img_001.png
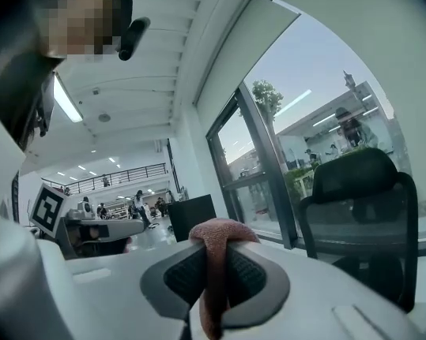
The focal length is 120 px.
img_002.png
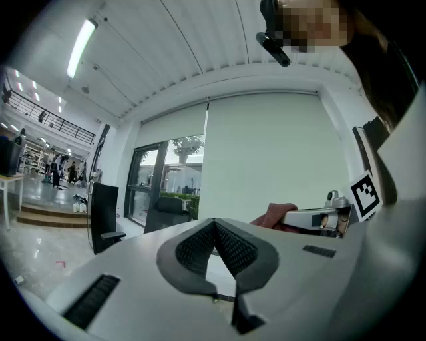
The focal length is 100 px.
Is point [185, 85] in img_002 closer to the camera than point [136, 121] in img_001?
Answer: Yes
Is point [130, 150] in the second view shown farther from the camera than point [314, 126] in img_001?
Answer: Yes
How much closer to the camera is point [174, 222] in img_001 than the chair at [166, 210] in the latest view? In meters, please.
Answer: 0.16
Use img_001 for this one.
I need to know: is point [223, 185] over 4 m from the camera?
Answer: No
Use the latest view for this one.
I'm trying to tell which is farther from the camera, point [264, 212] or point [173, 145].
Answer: point [173, 145]
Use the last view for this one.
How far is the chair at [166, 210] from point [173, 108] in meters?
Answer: 1.78
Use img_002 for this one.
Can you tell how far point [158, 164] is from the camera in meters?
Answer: 1.56
